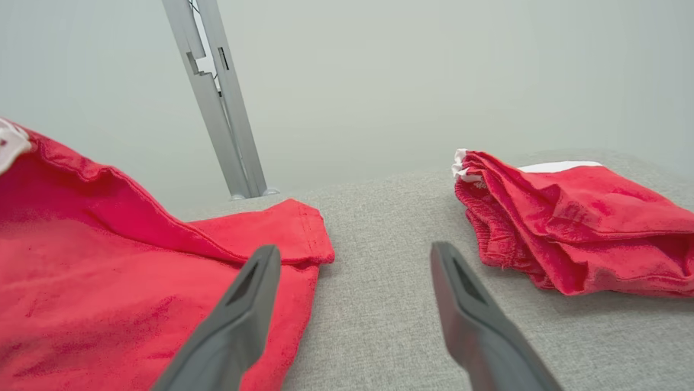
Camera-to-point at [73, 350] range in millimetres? 168mm
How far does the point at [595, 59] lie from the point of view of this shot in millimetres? 685mm
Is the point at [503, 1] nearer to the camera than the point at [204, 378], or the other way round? the point at [204, 378]
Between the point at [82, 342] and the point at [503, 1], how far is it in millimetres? 713mm
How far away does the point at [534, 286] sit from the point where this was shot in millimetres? 245mm
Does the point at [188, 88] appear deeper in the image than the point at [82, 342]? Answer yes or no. yes
